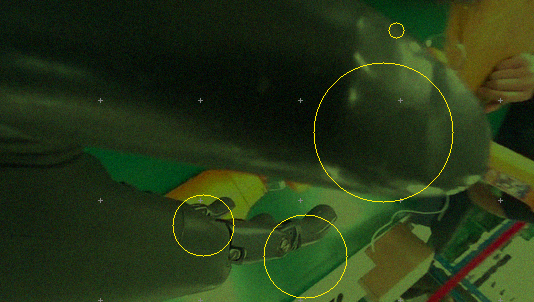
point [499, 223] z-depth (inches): 91.1
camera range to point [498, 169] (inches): 20.8
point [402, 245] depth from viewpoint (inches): 31.4
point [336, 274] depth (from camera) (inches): 30.2
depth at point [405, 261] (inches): 30.4
